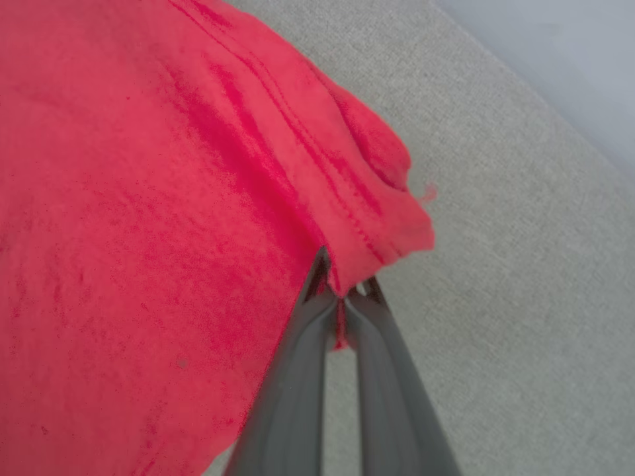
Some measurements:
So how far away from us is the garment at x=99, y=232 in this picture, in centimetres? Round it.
17

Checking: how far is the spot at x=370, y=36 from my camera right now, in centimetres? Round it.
19

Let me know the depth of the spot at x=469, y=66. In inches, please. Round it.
8

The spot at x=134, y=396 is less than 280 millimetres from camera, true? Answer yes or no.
yes

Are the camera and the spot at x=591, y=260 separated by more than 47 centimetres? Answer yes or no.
no

